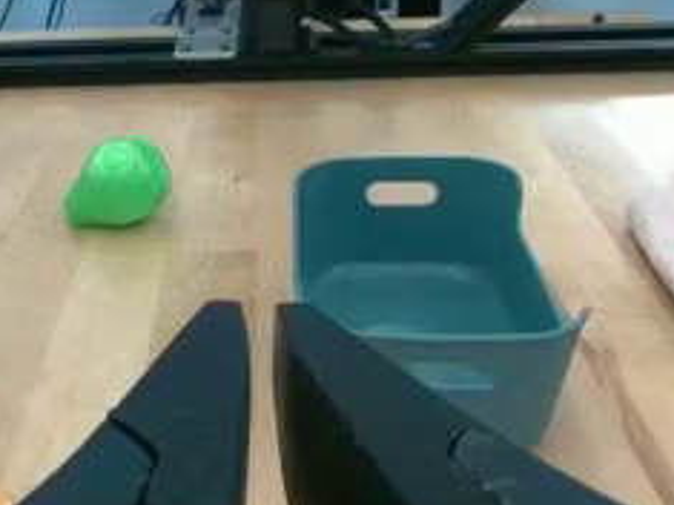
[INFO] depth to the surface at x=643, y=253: 492 millimetres
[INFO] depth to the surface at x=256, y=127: 639 millimetres
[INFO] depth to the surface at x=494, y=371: 326 millimetres
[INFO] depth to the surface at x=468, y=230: 454 millimetres
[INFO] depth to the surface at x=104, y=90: 705 millimetres
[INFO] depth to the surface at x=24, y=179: 563 millimetres
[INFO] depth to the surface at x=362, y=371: 88 millimetres
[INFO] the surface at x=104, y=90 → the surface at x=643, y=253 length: 413 millimetres
